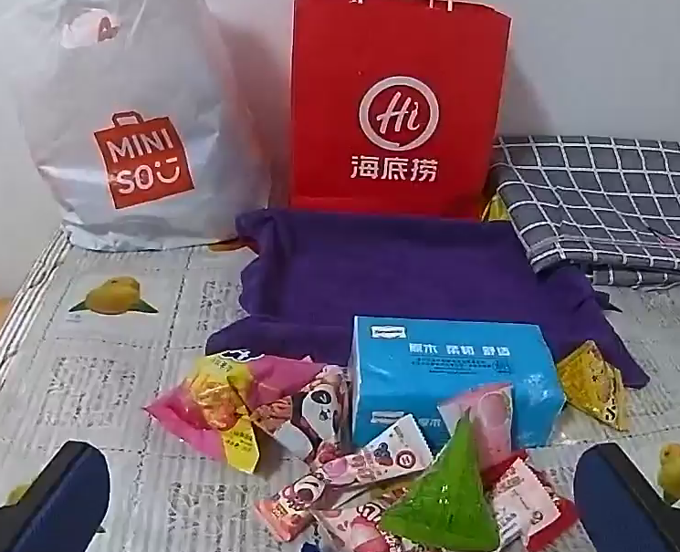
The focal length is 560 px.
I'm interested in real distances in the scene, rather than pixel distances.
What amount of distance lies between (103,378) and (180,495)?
14.0 cm

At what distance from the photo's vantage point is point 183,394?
38.4 centimetres

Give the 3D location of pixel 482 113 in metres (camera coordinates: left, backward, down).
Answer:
(-0.155, -0.581, -0.177)

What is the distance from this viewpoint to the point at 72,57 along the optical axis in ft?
1.497

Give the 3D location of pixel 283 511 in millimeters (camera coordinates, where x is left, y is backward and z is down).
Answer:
(37, -340, 152)

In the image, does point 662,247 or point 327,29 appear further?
point 662,247

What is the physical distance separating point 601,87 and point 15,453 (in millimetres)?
794

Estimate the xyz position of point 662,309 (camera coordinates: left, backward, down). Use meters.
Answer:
(-0.374, -0.575, 0.038)

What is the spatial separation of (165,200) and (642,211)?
591 millimetres

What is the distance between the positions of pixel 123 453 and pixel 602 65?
72.4 centimetres

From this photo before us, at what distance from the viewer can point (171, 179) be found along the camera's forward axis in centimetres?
55.6

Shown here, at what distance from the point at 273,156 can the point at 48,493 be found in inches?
25.77

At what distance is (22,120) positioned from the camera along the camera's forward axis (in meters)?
0.517

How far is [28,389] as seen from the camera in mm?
418

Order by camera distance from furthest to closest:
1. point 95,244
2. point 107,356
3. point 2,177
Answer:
1. point 2,177
2. point 95,244
3. point 107,356

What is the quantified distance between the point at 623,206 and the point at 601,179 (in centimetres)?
5.0

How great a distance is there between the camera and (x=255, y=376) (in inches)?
14.88

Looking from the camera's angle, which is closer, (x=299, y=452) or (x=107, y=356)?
(x=299, y=452)

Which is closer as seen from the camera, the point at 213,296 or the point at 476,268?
the point at 213,296

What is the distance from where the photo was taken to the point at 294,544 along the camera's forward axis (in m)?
0.328

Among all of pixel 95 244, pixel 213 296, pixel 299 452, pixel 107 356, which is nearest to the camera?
pixel 299 452

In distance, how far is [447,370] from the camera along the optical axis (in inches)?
15.45

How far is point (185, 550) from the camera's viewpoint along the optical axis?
1.043ft
